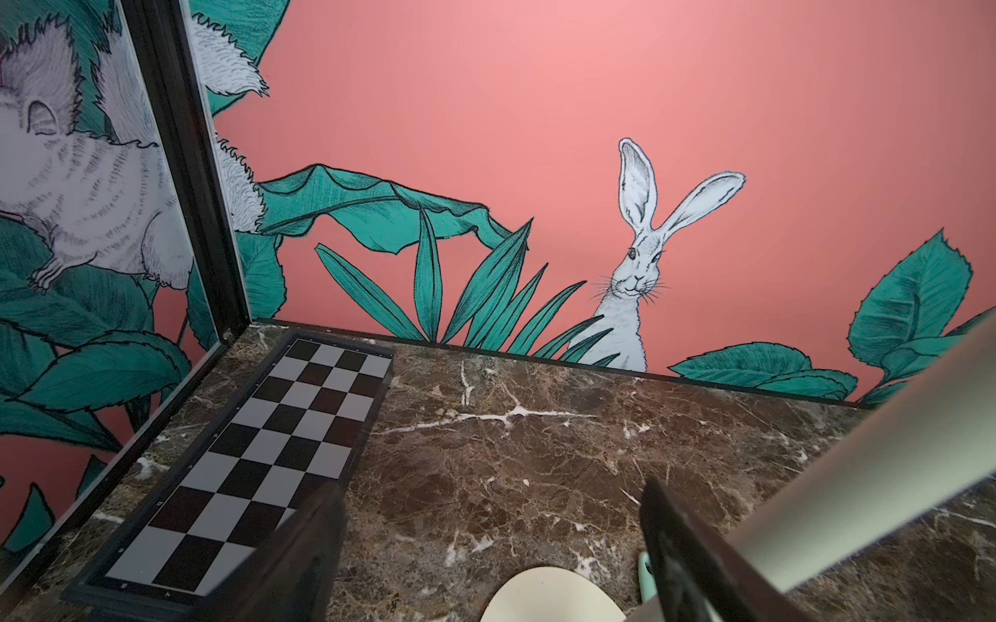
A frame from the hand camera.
Operator: how far do I still have to push forward to be even with the chessboard at (x=281, y=443)
Measure in cm.
Robot: About 15.4 centimeters
Operator: From the wrist camera view, is the chessboard at (x=281, y=443) on the gripper's left side?
Robot: Yes
